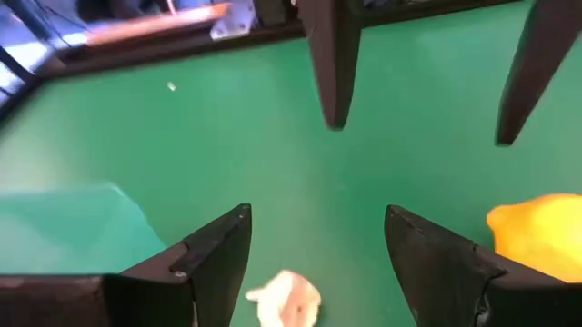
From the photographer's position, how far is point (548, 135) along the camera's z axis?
185 millimetres

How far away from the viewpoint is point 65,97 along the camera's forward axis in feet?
1.262

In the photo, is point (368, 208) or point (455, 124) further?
point (455, 124)

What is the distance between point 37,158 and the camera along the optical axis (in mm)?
306

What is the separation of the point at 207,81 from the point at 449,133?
0.247 meters

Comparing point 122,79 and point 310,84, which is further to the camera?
point 122,79

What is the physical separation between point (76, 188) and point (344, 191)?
236 mm

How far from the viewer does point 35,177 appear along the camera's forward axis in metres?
0.285

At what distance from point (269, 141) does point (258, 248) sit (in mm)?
92

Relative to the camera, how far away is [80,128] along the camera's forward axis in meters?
0.327

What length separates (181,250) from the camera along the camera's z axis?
0.227 ft

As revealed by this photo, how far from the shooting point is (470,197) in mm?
171

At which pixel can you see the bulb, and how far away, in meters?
(286, 300), 0.146 meters

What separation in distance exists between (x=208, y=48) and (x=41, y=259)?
0.904 ft

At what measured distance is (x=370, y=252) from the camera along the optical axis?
0.538 feet

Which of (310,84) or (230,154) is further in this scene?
(310,84)

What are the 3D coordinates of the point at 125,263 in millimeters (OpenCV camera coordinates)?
(-112, 65, 195)

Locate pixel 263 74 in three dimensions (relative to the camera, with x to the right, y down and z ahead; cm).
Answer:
(-3.2, -9.6, 30.7)
